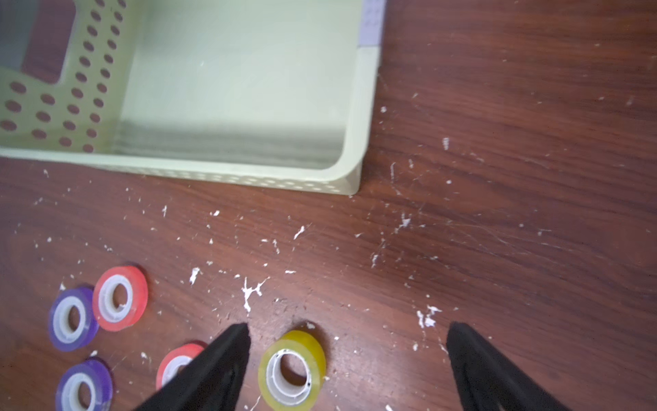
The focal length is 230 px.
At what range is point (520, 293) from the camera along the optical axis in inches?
6.49

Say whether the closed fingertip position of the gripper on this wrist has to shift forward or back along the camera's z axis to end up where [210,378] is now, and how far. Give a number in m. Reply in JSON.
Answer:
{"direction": "back", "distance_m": 0.025}

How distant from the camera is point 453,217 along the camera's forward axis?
0.18 m

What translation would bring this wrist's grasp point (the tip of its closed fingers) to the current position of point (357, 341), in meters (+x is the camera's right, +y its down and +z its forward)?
(0.009, 0.048, 0.086)

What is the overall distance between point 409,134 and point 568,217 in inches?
5.03

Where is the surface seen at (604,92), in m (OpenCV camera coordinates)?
(0.200, -0.081, 0.173)

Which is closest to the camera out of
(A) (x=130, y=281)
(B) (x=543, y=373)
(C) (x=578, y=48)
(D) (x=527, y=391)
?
(D) (x=527, y=391)

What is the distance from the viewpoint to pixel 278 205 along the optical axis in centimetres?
20.9

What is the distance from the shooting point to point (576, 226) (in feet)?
0.54

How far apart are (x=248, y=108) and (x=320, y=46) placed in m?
0.09

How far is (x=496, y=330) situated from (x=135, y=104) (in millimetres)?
399

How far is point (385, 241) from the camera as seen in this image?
187 mm

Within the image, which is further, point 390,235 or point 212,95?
point 212,95

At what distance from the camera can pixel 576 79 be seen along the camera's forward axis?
178mm

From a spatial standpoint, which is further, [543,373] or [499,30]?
[499,30]

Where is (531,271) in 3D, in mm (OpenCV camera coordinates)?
(138, 43, 166)

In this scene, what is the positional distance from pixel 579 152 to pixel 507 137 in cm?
4.9

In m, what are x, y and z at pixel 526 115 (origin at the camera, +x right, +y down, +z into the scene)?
(0.147, -0.068, 0.181)

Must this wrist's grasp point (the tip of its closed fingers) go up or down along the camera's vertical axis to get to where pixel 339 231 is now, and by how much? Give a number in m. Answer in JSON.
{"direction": "up", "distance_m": 0.032}

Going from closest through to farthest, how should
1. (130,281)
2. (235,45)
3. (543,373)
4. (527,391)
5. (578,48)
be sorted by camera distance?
(527,391), (543,373), (578,48), (130,281), (235,45)

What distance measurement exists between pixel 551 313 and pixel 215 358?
20.7cm

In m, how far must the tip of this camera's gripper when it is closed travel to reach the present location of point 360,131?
0.09

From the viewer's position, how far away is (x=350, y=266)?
0.19 meters

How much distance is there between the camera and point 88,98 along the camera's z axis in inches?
9.17

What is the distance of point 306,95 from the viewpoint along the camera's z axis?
21.8cm

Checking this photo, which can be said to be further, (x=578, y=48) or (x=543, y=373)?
(x=578, y=48)

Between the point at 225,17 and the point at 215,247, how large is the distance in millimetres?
229
